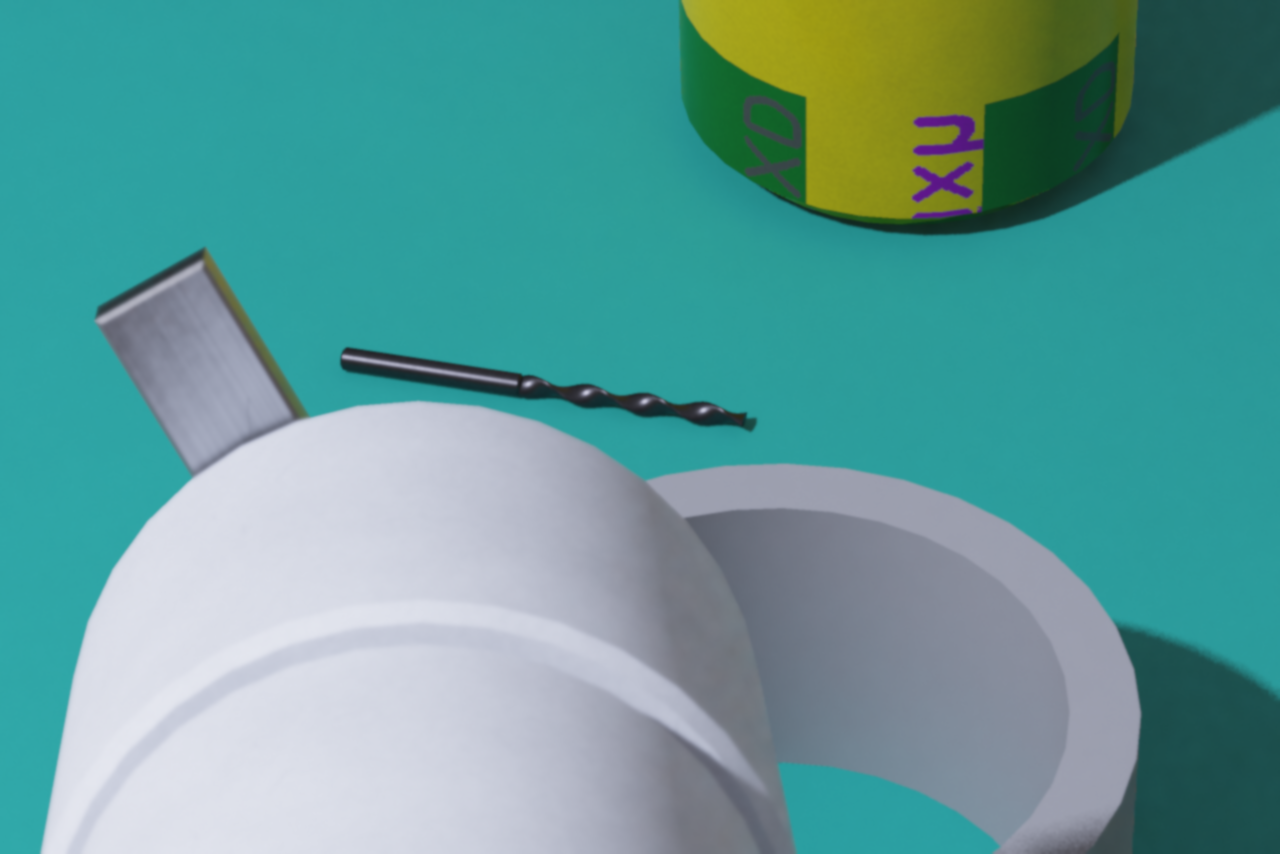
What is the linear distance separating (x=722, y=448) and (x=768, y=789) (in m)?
0.300

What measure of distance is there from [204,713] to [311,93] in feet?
1.283

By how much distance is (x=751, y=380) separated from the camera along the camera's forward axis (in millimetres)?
721

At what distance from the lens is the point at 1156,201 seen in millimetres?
753

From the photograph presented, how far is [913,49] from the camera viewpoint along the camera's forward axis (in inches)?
28.34

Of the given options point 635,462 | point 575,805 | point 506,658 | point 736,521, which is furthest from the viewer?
point 635,462

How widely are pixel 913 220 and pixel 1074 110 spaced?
3.1cm

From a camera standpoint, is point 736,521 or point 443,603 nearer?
point 443,603

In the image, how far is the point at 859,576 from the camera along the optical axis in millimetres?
632

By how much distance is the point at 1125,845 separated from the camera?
594 millimetres

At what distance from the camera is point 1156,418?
0.712 meters

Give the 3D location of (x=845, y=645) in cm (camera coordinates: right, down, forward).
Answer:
(2.8, 3.0, 64.1)

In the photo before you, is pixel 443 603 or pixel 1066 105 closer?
pixel 443 603

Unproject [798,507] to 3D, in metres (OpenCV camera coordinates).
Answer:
(0.021, 0.011, 0.627)

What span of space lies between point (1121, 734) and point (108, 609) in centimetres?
18.4

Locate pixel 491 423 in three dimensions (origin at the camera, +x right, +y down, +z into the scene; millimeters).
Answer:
(-14, 0, 453)

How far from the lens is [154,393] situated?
456 millimetres

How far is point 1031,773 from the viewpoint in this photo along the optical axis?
2.055 ft

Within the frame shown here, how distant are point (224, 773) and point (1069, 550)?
324 millimetres

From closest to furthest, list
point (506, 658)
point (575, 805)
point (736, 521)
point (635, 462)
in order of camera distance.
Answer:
point (575, 805)
point (506, 658)
point (736, 521)
point (635, 462)

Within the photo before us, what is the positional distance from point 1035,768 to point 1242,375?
0.116 metres

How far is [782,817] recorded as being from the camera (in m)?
0.413
